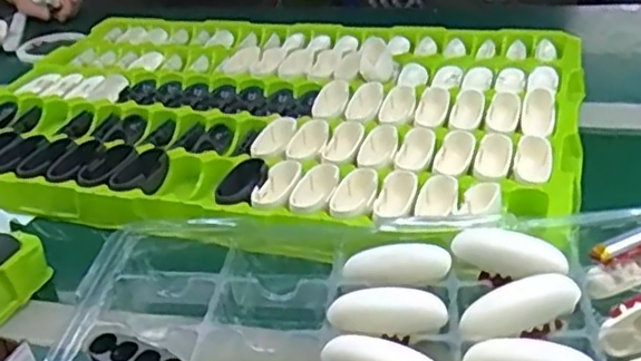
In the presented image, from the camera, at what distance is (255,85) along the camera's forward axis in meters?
0.74

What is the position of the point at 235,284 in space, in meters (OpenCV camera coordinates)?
(-0.055, 0.067, 0.457)

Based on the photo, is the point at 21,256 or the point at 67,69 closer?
the point at 21,256

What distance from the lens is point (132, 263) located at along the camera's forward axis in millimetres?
484

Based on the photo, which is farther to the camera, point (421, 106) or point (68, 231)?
point (421, 106)

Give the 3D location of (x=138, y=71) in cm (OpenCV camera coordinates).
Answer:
(-20.3, -12.1, 79.3)

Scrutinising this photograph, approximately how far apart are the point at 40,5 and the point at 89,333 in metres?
0.75

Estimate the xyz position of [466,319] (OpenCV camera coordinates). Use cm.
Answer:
(8.2, 7.8, 40.0)

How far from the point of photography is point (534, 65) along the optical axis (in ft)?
2.38

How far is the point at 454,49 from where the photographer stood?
79.0 cm

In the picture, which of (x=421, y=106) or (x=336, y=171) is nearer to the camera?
(x=336, y=171)

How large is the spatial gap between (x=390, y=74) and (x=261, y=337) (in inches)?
13.67

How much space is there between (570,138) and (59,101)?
1.625ft

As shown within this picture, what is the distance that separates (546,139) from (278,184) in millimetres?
222

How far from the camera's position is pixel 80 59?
83.2 cm

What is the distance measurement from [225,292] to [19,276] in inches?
5.81

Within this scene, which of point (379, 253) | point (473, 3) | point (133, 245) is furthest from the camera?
point (473, 3)

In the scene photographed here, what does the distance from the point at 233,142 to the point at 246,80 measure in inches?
4.03

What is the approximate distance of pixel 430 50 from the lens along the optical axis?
2.615 feet

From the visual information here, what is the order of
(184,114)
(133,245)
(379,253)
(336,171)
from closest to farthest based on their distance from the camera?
(379,253)
(133,245)
(336,171)
(184,114)

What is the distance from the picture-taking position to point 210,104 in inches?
28.09

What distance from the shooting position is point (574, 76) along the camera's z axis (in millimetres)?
696

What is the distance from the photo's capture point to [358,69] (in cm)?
72.9
